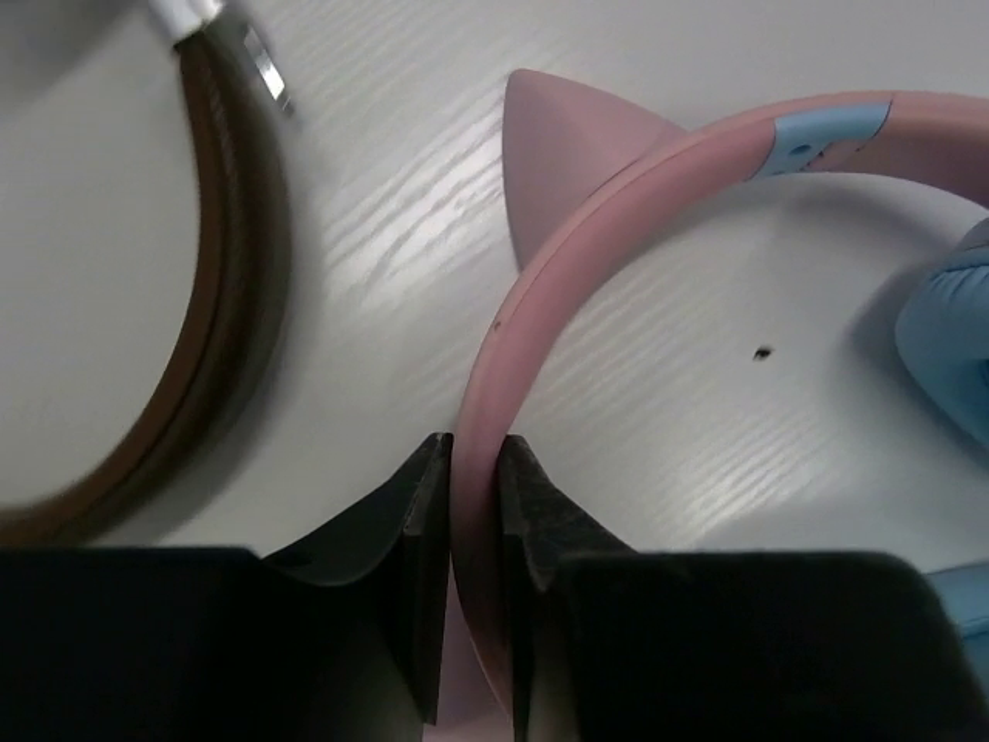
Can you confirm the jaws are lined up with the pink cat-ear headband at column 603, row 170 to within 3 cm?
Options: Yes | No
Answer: No
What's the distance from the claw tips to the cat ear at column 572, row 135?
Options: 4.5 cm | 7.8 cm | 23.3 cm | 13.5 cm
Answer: 7.8 cm
